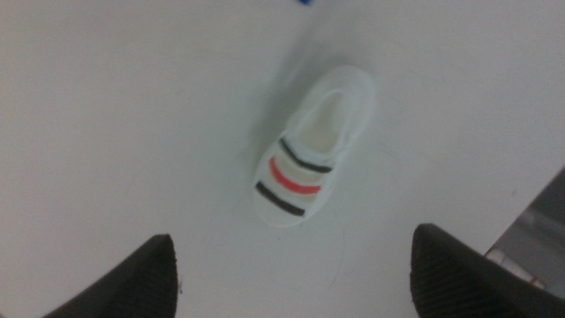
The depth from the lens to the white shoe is 26.0 centimetres.
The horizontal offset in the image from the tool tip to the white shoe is 1.3 centimetres to the right.
